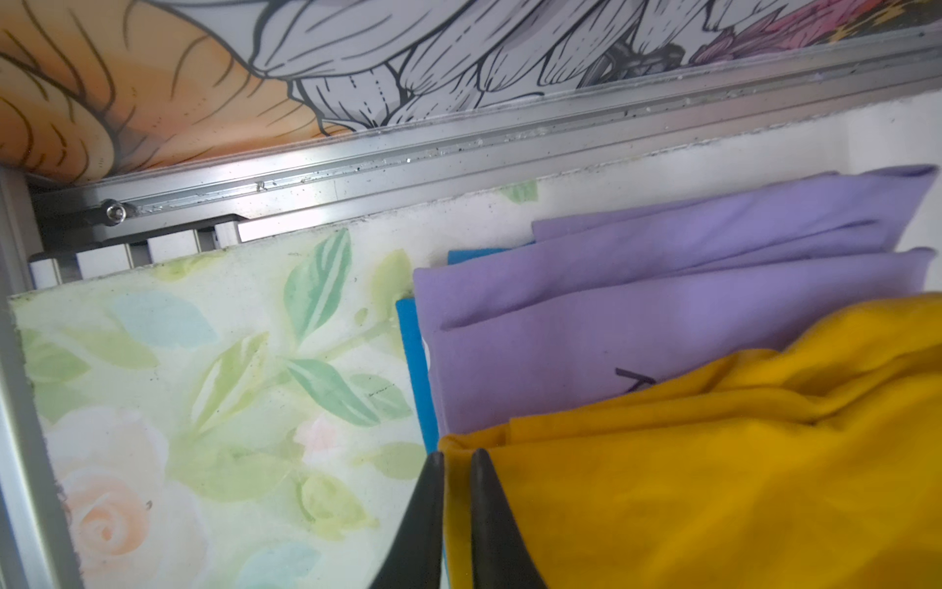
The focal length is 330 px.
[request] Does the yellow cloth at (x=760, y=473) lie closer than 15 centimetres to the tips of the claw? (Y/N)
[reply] Y
